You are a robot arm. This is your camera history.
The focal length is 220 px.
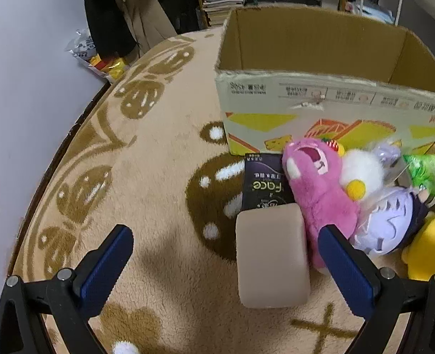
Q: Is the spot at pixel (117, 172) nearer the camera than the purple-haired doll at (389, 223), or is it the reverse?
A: purple-haired doll at (389, 223)
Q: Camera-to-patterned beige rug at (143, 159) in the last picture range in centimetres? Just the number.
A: 26.5
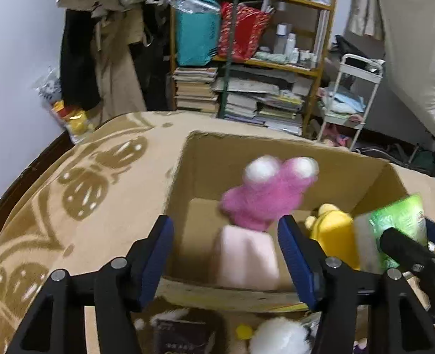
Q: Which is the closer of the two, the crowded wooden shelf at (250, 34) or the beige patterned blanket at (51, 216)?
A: beige patterned blanket
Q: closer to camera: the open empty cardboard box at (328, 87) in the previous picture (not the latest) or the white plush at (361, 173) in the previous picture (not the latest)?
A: open empty cardboard box
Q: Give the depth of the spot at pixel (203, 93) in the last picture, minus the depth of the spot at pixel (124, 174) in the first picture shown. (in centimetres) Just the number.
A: 71.6
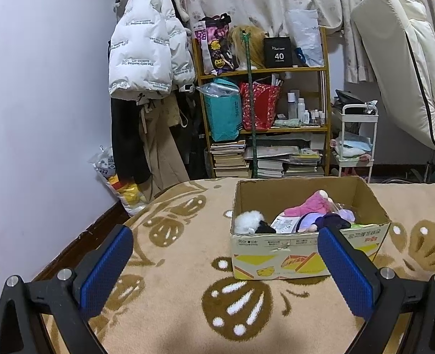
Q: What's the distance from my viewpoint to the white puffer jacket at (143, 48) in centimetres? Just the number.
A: 76.5
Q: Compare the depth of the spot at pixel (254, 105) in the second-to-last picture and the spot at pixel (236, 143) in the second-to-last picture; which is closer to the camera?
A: spot at pixel (236, 143) in the second-to-last picture
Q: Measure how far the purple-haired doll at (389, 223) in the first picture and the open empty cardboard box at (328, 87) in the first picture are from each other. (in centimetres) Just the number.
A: 10.8
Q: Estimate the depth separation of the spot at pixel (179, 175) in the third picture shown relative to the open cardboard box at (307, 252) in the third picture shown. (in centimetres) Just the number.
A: 98.4
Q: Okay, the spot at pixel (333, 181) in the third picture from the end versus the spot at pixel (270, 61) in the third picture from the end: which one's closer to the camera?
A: spot at pixel (333, 181) in the third picture from the end
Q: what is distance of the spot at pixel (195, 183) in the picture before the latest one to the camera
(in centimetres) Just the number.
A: 26.4
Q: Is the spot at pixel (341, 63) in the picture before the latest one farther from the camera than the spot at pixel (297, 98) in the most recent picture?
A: nope
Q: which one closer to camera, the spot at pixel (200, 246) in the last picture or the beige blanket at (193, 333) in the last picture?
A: beige blanket at (193, 333) in the last picture
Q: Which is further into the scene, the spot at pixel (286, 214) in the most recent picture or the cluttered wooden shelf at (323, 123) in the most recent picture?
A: cluttered wooden shelf at (323, 123) in the most recent picture
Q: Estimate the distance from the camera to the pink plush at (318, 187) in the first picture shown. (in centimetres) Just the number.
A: 14.9
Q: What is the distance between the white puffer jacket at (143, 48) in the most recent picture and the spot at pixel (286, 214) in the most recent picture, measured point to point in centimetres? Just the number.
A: 83.4
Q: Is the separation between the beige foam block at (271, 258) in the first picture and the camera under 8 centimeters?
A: nope
